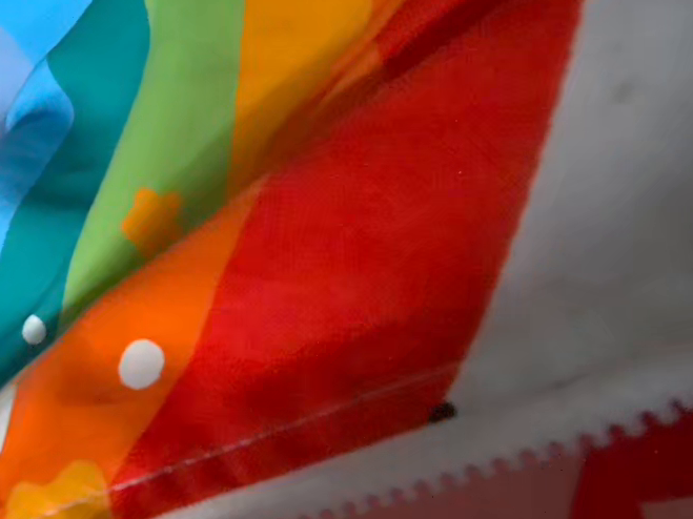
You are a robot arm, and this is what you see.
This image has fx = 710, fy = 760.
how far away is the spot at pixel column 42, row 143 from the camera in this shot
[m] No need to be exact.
0.19 m
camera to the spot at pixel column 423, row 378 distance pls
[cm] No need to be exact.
11 cm
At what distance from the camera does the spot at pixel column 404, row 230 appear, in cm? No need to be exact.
11 cm
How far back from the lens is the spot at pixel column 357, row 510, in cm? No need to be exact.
10 cm
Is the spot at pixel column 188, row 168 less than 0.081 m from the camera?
no
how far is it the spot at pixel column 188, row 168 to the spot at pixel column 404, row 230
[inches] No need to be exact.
3 in
